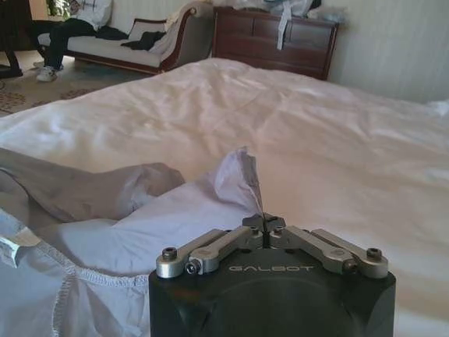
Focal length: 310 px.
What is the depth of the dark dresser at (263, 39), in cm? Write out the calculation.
Actual size: about 113.2 cm
Endpoints: (215, 30), (332, 52)
Size in pixels = sqrt((332 - 215)^2 + (52 - 30)^2) = 119 px
Depth = focal length * actual size / size in pixels = 310 * 113.2 / 119 = 294.9 cm
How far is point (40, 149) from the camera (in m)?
0.520
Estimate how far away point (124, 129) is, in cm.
62.6
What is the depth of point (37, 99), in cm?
255.0
